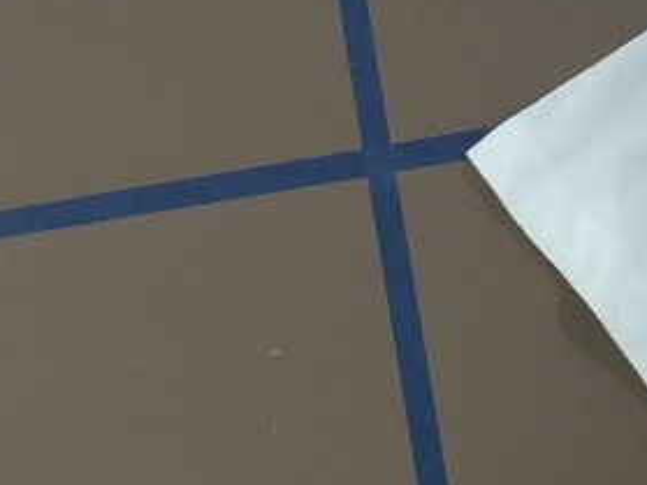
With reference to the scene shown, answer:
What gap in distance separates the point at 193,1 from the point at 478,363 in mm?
161

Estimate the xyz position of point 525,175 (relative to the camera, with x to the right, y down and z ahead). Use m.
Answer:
(0.068, -0.023, 0.369)

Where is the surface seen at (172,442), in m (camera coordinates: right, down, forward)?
(-0.051, 0.068, 0.365)

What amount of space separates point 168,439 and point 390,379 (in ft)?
0.26

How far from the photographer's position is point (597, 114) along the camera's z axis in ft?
1.22

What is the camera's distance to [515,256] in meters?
0.37

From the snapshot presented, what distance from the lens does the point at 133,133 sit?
378 millimetres

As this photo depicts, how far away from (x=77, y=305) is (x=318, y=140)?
0.333 ft

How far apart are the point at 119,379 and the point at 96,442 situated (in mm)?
23

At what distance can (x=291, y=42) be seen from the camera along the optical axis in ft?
1.25

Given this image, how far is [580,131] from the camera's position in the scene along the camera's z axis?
0.37 metres

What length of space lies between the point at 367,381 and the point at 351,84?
0.337 ft

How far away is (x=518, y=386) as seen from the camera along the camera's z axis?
14.29 inches

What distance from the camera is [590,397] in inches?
14.24

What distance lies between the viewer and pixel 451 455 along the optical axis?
0.36 m

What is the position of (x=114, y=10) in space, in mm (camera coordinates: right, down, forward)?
(-75, -83, 383)

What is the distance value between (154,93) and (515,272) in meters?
0.14

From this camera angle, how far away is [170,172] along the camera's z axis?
1.233ft
